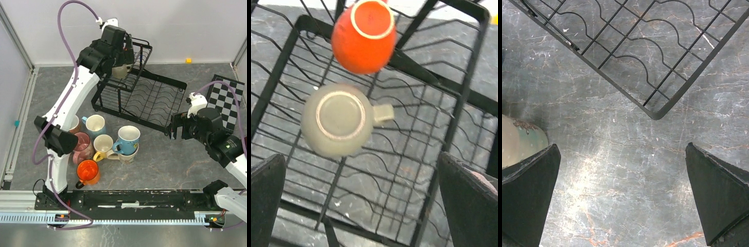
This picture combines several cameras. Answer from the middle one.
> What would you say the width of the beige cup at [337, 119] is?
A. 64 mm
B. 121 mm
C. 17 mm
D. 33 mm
A.
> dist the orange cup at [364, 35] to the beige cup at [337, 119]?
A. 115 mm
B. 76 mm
B.
